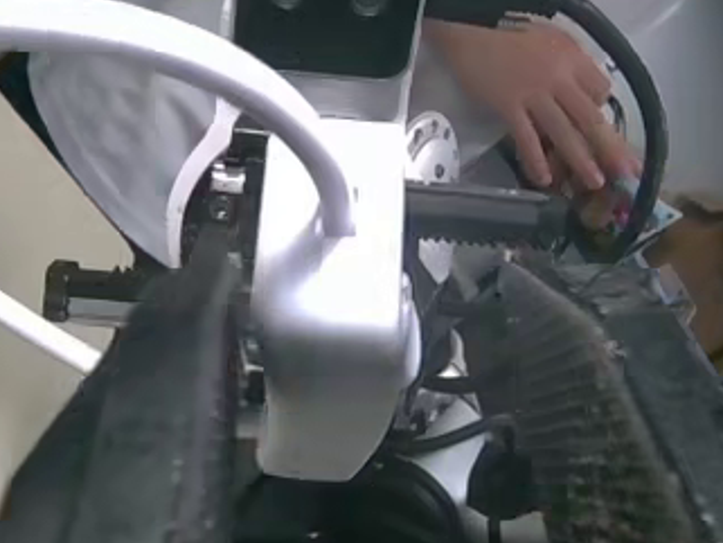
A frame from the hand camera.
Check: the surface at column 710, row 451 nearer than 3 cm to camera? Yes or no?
no
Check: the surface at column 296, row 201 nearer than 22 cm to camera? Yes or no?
yes
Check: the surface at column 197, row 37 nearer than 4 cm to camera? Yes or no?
no
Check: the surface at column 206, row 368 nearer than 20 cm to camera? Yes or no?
yes
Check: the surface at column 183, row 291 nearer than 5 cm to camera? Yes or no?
no
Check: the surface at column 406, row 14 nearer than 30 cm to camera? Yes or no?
yes
